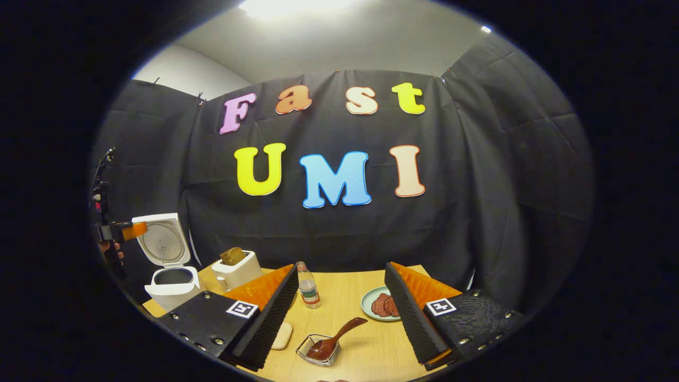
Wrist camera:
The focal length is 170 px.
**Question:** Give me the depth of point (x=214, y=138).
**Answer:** 32.1 inches.

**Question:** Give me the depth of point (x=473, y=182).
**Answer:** 27.0 inches.

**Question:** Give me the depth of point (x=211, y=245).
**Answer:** 33.0 inches.

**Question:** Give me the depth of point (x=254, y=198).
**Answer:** 34.3 inches.

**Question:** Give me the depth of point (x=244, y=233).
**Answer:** 34.1 inches.

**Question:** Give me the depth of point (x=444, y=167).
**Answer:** 31.8 inches.

